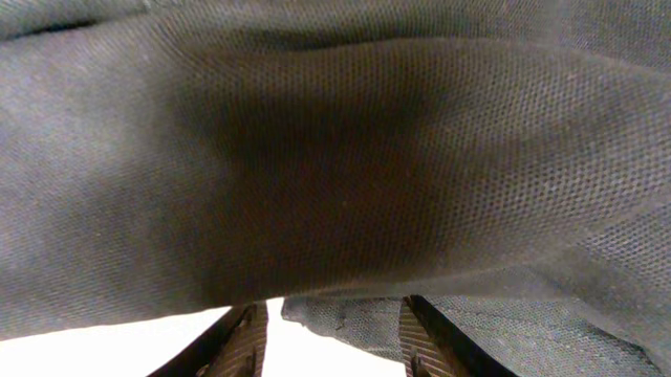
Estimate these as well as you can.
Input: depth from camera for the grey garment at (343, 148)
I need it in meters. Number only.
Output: 0.067
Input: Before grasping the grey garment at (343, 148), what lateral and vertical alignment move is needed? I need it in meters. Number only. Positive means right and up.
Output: [0.002, 0.050]
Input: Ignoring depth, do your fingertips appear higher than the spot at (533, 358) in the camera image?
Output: yes
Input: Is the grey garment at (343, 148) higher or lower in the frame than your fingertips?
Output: higher
